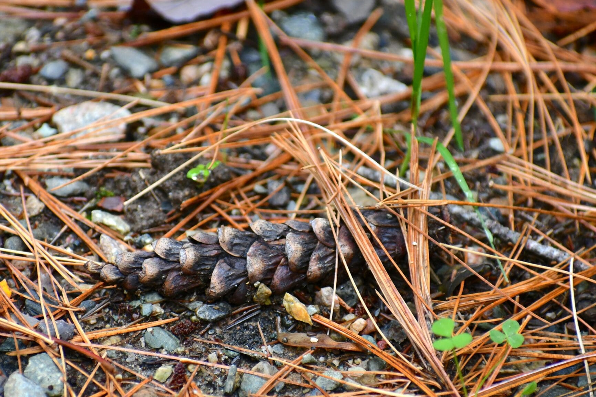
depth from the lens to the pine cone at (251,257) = 27.8 centimeters
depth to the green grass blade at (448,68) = 30.3 centimeters
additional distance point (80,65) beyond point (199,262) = 8.7 centimeters
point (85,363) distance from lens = 26.7 centimeters
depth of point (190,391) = 26.0 centimeters
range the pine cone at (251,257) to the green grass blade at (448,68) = 11.2 centimeters
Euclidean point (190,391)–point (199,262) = 4.7 centimeters
